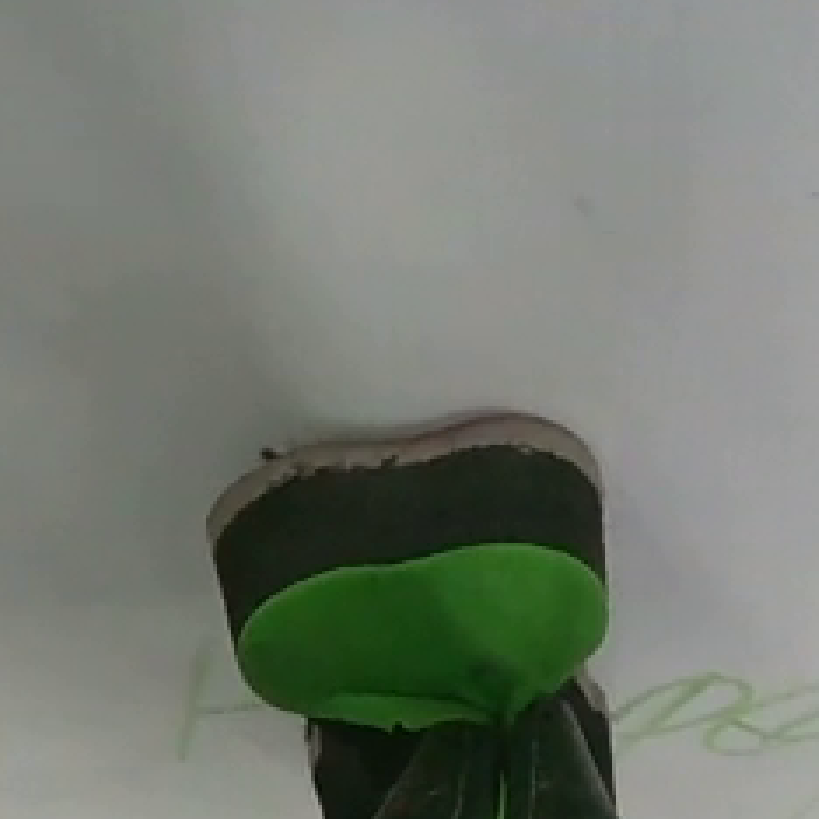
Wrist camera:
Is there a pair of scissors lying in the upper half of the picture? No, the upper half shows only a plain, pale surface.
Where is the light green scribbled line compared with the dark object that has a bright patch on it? On either side of it
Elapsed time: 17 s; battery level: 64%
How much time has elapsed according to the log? The elapsed time is 17 s.
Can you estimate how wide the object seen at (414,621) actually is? Approximately 3.7 cm.
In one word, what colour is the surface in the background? White
